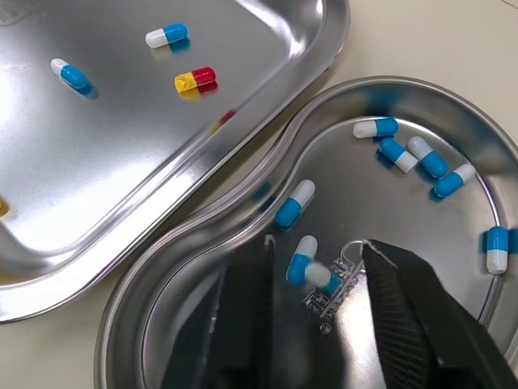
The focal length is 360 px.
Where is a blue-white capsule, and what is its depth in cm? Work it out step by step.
Position in the image: (305, 251)
Endpoints: (292, 284), (311, 236)
Apparent size = √((311 − 292)² + (284 − 236)²) = 52 px
Real size ≈ 2.1 cm
Distance from the camera = focal length × real size ÷ apparent size = 360 × 2.1 ÷ 52 = 14.5 cm
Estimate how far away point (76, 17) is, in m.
0.190
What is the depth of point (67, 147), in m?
0.167
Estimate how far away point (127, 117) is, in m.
0.173
